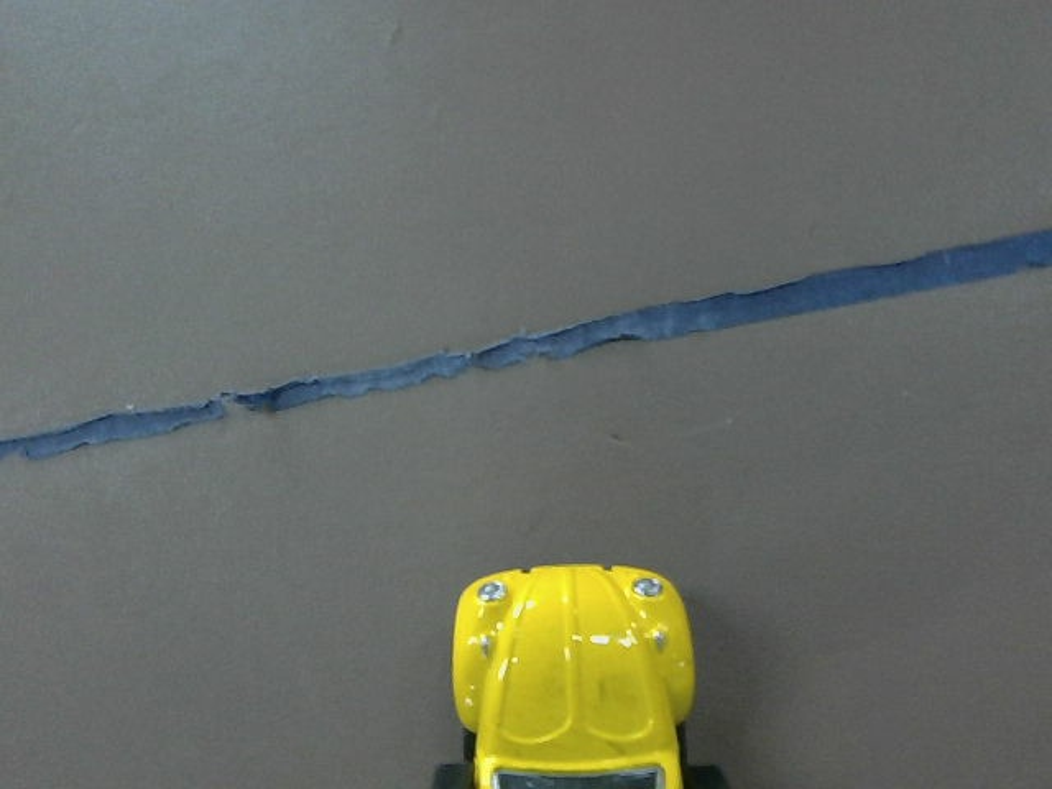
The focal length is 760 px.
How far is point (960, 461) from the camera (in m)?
0.179
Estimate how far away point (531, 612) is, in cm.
14.0
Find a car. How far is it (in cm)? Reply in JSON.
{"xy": [571, 653], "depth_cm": 13.5}
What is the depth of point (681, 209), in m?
0.204
